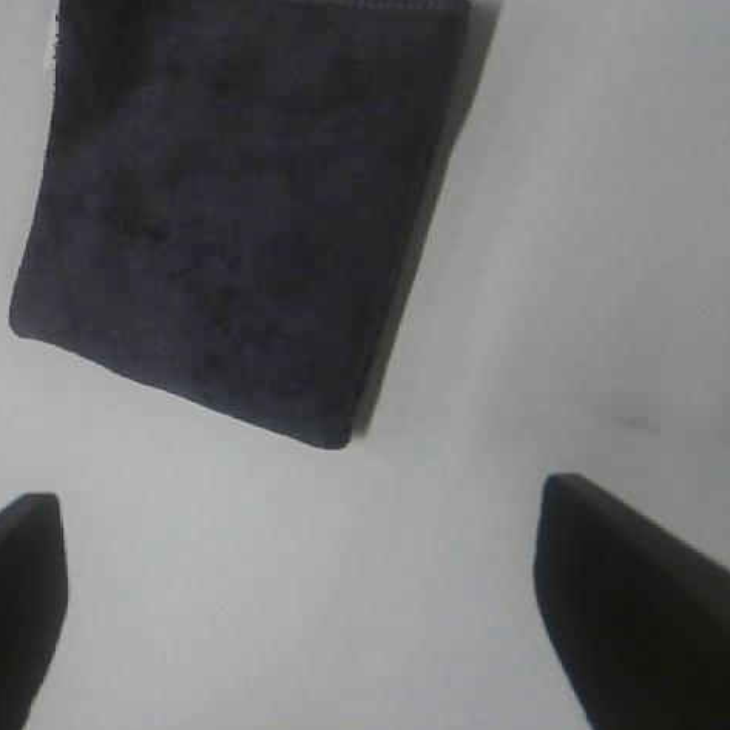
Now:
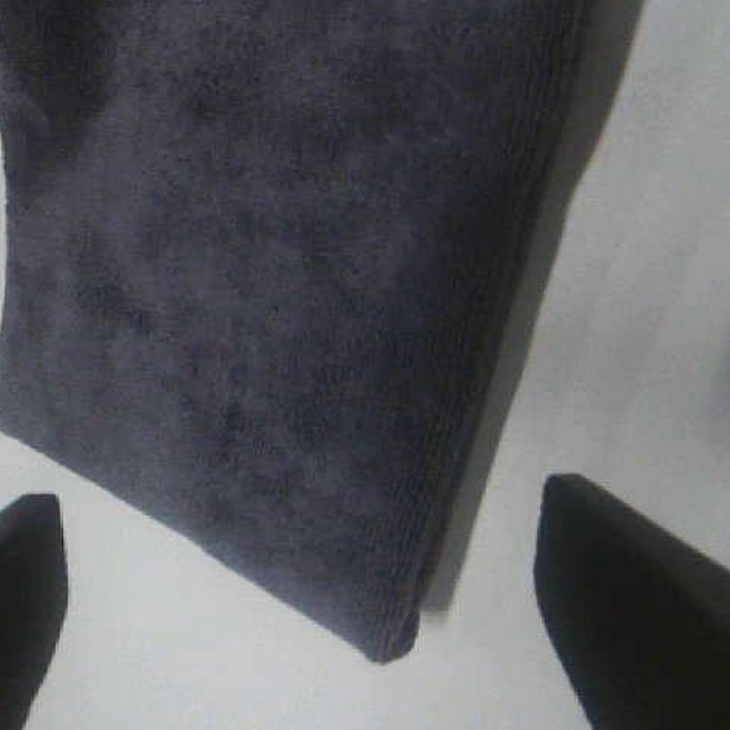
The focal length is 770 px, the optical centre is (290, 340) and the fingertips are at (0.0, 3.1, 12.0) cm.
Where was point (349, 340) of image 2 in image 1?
[317, 233]
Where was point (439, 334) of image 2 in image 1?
[378, 224]
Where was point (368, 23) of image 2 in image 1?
[339, 42]
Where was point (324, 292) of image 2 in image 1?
[302, 204]
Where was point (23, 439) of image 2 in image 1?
[38, 330]
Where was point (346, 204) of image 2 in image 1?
[320, 147]
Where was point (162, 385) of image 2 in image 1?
[170, 277]
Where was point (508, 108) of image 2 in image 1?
[422, 92]
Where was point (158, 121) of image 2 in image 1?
[187, 93]
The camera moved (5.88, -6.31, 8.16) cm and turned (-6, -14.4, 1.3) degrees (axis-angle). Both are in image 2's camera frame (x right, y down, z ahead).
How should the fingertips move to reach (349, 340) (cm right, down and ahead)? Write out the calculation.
Same point in image 1: (317, 233)
Lens distortion: small
Corrected for the turn = (317, 233) rotated by (6, 14.4, -1.3) degrees = (516, 140)
Shift in y = 140 − 340 = -200 px
Pixels from centre = 140 − 340 = -200 px
Depth = (focal length × move down − pixels from centre × move ahead) ÷ shift = (770 × (-6.31) − (-200) × 8.16) ÷ (-200) = (-4858.7 − (-1632)) ÷ (-200) = -3226.7 ÷ (-200) = 16.1 cm
Right of the camera = (x − centre x) × depth ÷ focal length = (349 − 290) × 16.1 ÷ 770 = 1.2 cm
Down from the camera = (y − centre y) × depth ÷ focal length = (340 − 340) × 16.1 ÷ 770 = 0.0 cm
From the fingertips = (right, down, depth) − fingertips = (1.2, 0.0, 16.1) − (0.0, 3.1, 12.0) = (1.2, -3.1, 4.1) cm
Between the fingers? no
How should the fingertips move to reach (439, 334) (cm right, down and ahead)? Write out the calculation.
Same point in image 1: (378, 224)
Lens distortion: small
Corrected for the turn = (378, 224) rotated by (6, 14.4, -1.3) degrees = (585, 125)
Shift in y = 125 − 334 = -209 px
Pixels from centre = 125 − 340 = -215 px
Depth = (focal length × move down − pixels from centre × move ahead) ÷ shift = (770 × (-6.31) − (-215) × 8.16) ÷ (-209) = (-4858.7 − (-1754.4)) ÷ (-209) = -3104.3 ÷ (-209) = 14.9 cm
Right of the camera = (x − centre x) × depth ÷ focal length = (439 − 290) × 14.9 ÷ 770 = 2.9 cm
Down from the camera = (y − centre y) × depth ÷ focal length = (334 − 340) × 14.9 ÷ 770 = -0.1 cm
From the fingertips = (right, down, depth) − fingertips = (2.9, -0.1, 14.9) − (0.0, 3.1, 12.0) = (2.9, -3.2, 2.9) cm
Between the fingers? no
